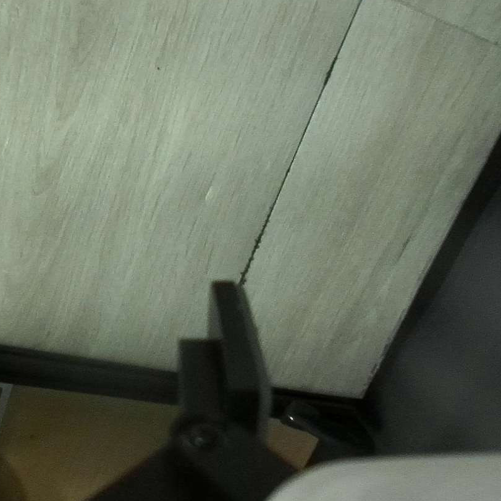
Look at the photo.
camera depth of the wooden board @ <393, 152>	483mm.
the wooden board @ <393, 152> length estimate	294mm.
